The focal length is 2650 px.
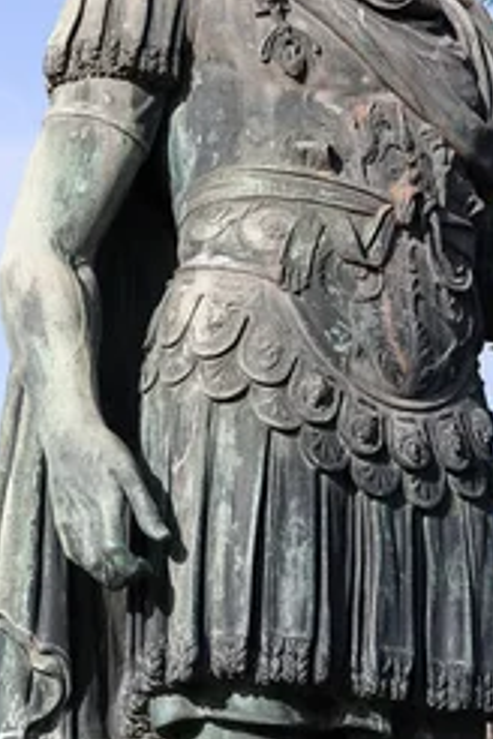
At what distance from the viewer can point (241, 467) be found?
348 cm

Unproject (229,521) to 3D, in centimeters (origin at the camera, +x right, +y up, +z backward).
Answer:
(-2, -20, -346)

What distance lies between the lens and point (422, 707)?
3.53 meters

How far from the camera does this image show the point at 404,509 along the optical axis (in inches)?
139

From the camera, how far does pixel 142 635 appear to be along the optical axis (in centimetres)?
353

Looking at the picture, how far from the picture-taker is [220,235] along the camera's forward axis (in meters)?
3.63

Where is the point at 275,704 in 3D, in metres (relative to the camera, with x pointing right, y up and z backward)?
(0.04, -0.44, -3.44)

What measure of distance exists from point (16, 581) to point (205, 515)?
0.96 ft

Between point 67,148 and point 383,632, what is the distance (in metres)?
0.81

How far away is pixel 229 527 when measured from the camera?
3.46 metres

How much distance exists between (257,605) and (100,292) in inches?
23.1

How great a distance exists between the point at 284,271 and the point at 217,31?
1.32ft

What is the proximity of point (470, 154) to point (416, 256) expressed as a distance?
0.25 meters

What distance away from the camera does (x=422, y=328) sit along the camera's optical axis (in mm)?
3600

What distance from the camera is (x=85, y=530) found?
11.2 feet

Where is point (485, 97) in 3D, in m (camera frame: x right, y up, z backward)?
(0.35, 0.40, -3.90)

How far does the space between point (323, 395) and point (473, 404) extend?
0.87 ft

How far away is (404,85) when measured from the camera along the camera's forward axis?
12.4ft
